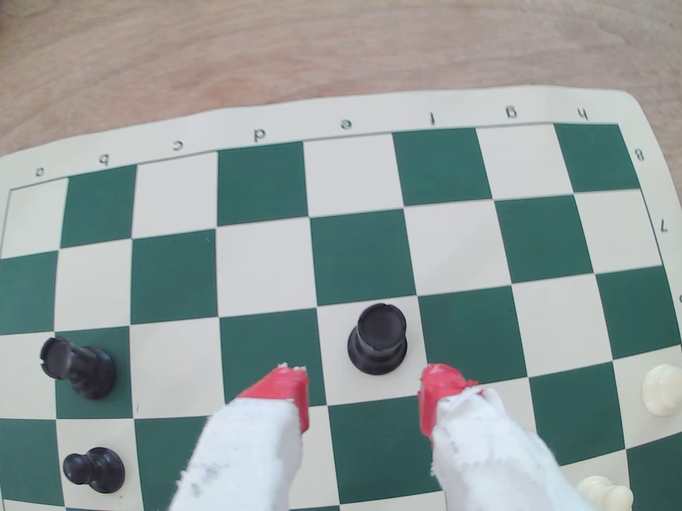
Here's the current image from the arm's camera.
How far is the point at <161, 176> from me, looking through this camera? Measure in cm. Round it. 24
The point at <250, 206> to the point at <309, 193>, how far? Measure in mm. 24
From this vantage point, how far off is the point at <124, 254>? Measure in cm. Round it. 23
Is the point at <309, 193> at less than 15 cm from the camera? no
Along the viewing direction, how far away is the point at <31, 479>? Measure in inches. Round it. 8
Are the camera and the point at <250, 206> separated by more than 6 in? yes
